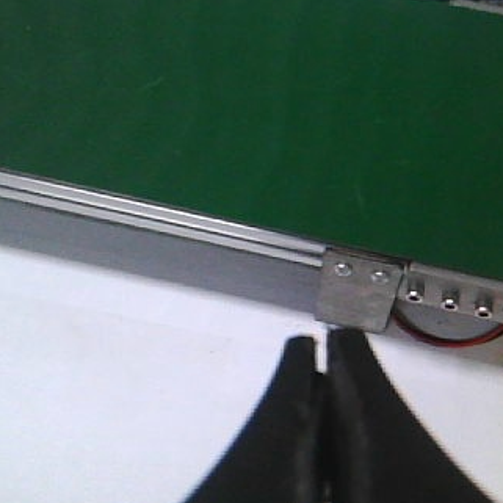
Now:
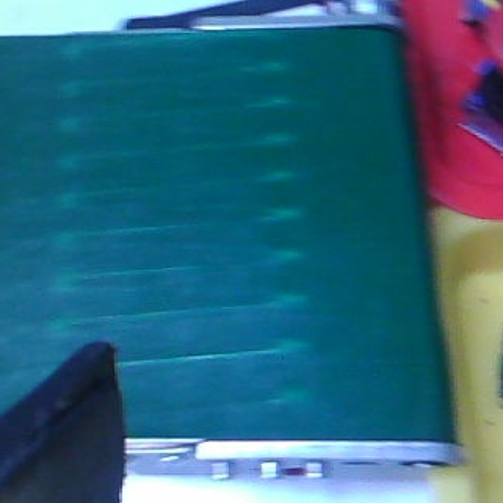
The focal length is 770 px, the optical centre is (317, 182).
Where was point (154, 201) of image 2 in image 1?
[408, 102]
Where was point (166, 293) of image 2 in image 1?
[409, 160]
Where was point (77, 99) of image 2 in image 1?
[363, 26]
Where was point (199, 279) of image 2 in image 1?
[433, 157]
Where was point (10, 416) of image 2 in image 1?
on the gripper
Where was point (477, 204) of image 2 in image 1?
out of view
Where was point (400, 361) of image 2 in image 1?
out of view
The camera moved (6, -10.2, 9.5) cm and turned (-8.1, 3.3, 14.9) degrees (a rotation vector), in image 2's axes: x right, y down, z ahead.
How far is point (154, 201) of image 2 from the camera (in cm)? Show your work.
In image 1: (408, 102)
Lens distortion: small
Without the rotation = (408, 102) rotated by (8.1, -3.3, -14.9) degrees = (327, -24)
Disparity in y = -24 − 201 = -225 px
Pixels from centre = -24 − 182 = -206 px
Depth = (focal length × move down − pixels from centre × move ahead) / disparity = (770 × (-10.2) − (-206) × 9.5) / (-225) = (-7854 − (-1957)) / (-225) = -5897 / (-225) = 26.2 cm
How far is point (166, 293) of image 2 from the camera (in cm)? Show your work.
In image 1: (409, 160)
Lens distortion: small
Without the rotation = (409, 160) rotated by (8.1, -3.3, -14.9) degrees = (343, 34)
Disparity in y = 34 − 293 = -259 px
Pixels from centre = 34 − 182 = -148 px
Depth = (focal length × move down − pixels from centre × move ahead) / disparity = (770 × (-10.2) − (-148) × 9.5) / (-259) = (-7854 − (-1406)) / (-259) = -6448 / (-259) = 24.9 cm
